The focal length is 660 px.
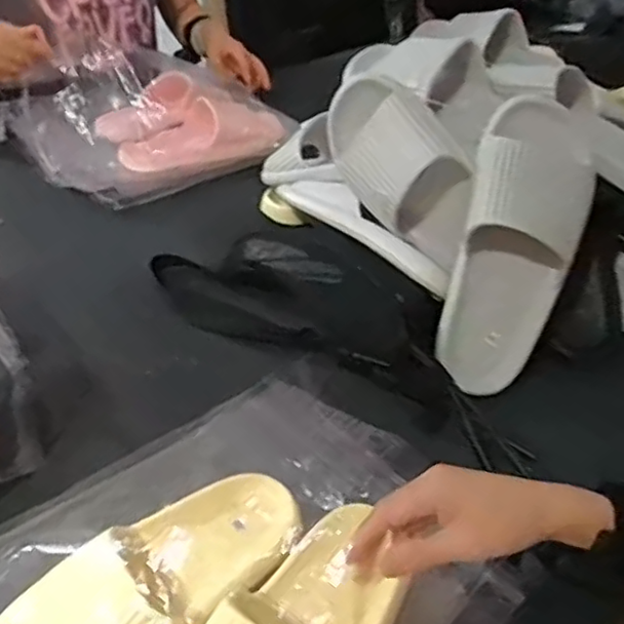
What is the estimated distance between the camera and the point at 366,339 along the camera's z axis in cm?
65.5

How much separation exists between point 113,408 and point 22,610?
195 mm

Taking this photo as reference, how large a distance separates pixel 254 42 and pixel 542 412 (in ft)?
5.508

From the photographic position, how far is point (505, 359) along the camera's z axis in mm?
646

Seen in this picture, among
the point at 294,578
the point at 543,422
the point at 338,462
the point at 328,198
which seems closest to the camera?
the point at 294,578

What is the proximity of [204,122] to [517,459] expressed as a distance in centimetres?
68.0

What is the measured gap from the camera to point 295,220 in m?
0.858

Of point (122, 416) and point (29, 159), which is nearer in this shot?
point (122, 416)

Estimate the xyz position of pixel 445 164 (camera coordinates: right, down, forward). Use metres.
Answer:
(0.126, -0.138, 0.621)

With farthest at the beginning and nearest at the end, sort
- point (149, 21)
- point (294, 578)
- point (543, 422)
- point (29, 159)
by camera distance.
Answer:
point (149, 21) → point (29, 159) → point (543, 422) → point (294, 578)

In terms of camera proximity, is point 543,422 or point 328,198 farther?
point 328,198

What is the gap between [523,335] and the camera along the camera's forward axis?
25.21 inches

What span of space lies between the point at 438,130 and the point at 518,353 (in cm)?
23.1

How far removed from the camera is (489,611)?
49.4cm

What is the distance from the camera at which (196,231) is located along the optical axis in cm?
87.8

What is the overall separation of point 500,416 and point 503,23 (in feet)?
1.670

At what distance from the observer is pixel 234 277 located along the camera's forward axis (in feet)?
2.384

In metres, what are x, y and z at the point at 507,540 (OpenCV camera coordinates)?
(0.124, 0.145, 0.422)

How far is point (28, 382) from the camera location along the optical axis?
548mm

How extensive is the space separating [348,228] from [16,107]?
2.003 feet

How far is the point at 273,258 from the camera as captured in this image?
71.9 cm

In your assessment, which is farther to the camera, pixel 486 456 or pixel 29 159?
pixel 29 159

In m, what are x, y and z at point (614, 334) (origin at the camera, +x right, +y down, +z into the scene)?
(0.329, 0.024, 0.722)
